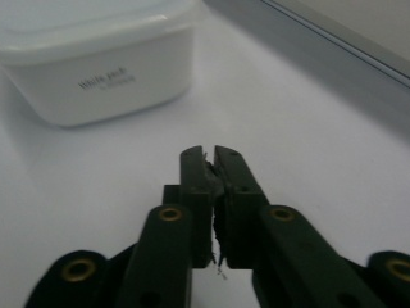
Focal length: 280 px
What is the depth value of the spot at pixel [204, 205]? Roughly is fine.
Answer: The depth is 8 cm.
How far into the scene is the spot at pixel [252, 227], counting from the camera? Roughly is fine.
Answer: The depth is 8 cm.
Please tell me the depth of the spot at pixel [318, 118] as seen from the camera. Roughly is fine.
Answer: 18 cm from the camera.
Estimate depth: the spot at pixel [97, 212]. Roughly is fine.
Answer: Somewhere near 14 cm.
